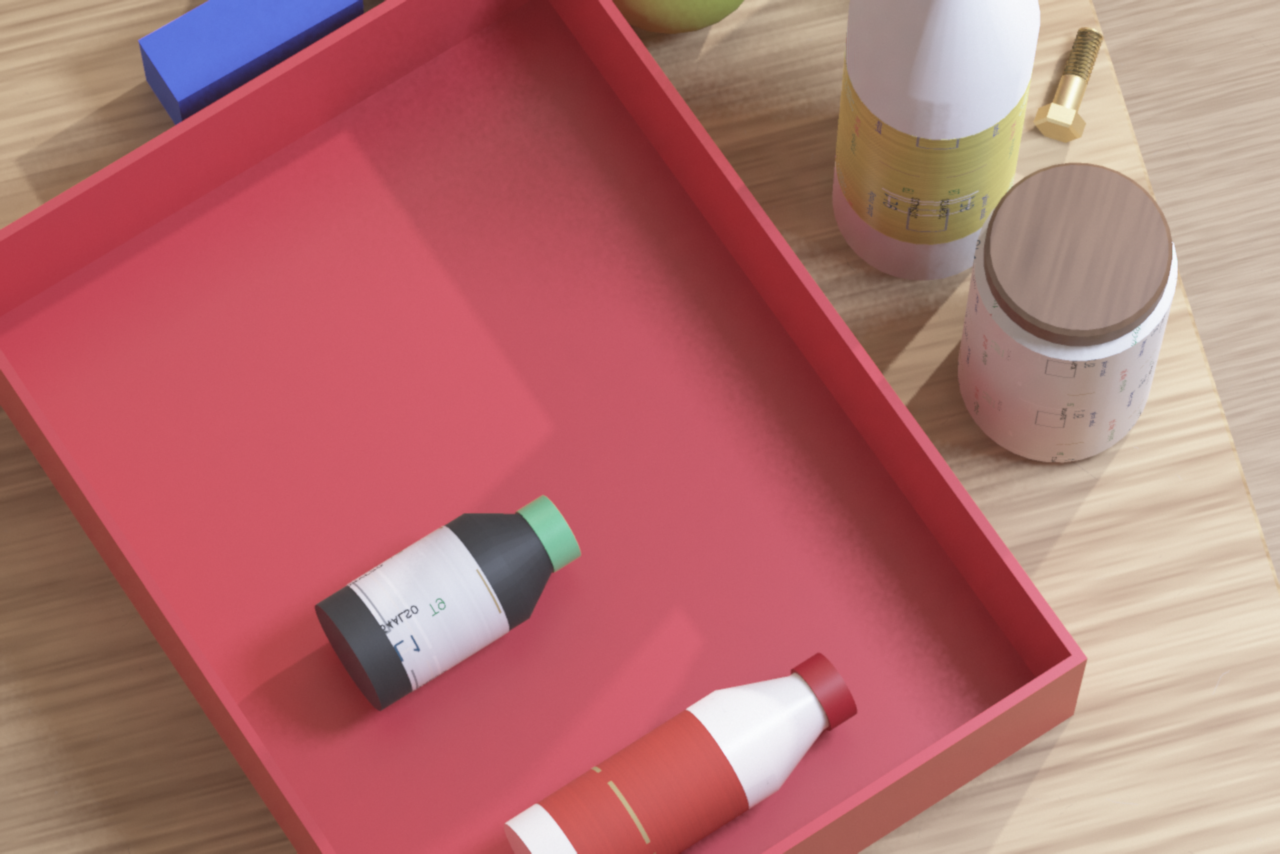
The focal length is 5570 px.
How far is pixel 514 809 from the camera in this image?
90.11 inches

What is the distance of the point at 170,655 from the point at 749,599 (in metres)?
0.24

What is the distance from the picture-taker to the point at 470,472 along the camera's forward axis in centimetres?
234.1

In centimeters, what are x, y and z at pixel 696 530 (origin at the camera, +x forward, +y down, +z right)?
(233.2, 4.3, 2.4)

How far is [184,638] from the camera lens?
88.14 inches

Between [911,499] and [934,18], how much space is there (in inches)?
9.80

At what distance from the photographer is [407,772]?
7.527 feet

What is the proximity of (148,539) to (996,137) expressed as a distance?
1.293 ft

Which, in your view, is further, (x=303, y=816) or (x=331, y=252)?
(x=331, y=252)

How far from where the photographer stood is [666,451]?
2.34m

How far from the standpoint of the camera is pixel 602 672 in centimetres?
231.0

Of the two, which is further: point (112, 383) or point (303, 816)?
point (112, 383)

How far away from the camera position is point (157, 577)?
2.32 metres

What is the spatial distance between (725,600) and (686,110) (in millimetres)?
205

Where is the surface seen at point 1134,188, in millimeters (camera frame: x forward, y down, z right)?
(2234, -96, 198)

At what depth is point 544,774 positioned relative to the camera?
7.527ft
